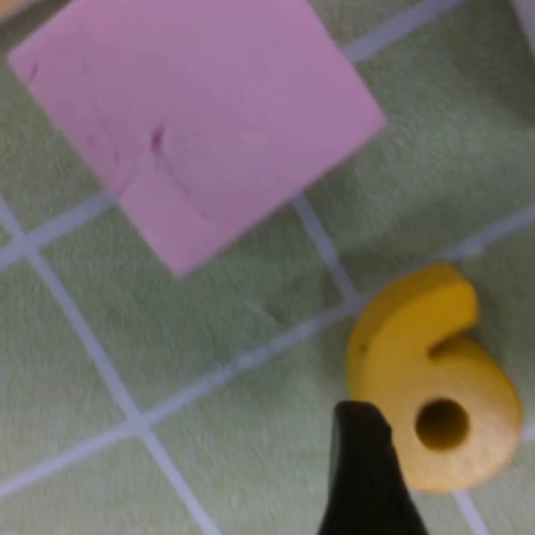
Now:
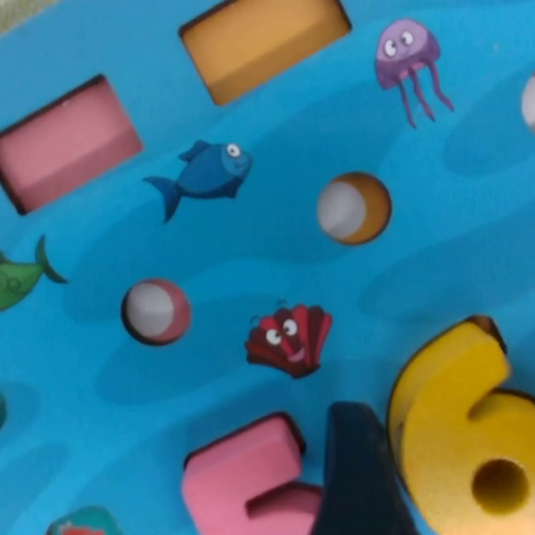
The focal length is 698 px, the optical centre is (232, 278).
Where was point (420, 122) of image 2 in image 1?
out of view
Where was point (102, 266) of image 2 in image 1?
out of view
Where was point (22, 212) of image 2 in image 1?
out of view
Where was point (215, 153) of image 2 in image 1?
out of view
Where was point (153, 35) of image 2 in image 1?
out of view
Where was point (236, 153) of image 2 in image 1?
out of view
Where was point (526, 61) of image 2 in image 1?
out of view
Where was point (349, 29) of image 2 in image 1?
out of view
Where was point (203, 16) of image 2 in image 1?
out of view
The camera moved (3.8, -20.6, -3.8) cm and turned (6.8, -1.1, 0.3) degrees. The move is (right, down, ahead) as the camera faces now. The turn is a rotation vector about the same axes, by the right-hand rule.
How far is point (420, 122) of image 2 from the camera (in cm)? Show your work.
Match in image 1: out of view, so can't triangulate
Depth by eye ≈ 11.8 cm
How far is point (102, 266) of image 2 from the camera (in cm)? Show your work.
Match in image 1: out of view, so can't triangulate
Depth by eye ≈ 12.5 cm
